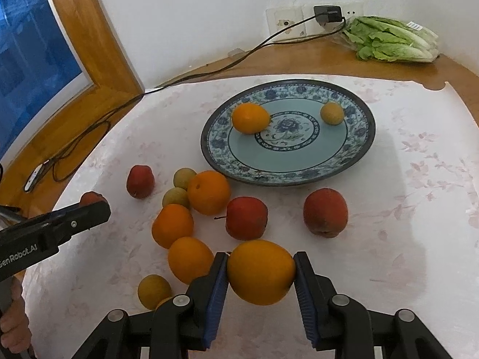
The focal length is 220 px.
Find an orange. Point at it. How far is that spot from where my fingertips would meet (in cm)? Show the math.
Where the fingertips would meet: pixel (264, 262), depth ~ 12.9 cm
Orange: pixel (261, 269), depth ~ 10.2 cm
Forward = object depth - fingertip depth = 10.2 - 12.9 = -2.7 cm
Right of the fingertips ~ -0.2 cm
Down from the fingertips ~ -0.5 cm
Total distance = sqrt(forward**2 + right**2 + down**2) = sqrt((-2.7)**2 + (-0.2)**2 + (-0.5)**2) = 2.8 cm
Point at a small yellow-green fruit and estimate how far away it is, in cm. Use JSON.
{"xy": [184, 175], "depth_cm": 19.2}
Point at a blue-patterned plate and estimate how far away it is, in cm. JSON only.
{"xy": [299, 149], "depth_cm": 20.2}
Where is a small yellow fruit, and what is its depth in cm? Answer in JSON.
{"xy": [331, 113], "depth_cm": 20.2}
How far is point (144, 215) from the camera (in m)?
0.20
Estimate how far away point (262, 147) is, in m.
0.21
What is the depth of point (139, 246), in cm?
18.0
